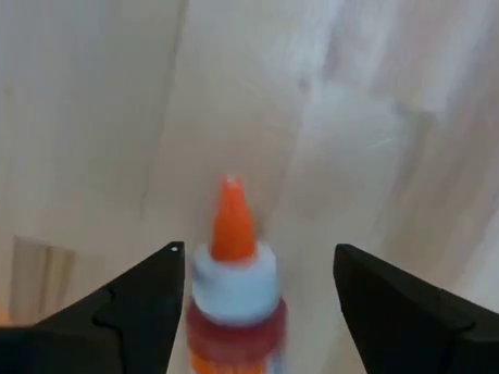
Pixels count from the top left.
Input: Estimate how far from the lens the red bottle at 235,304 is. Round it.
Output: 11cm
Input: Please tell me if, in the camera image, the end effector must shift up or down to be aimed at the red bottle at 235,304.
Output: down
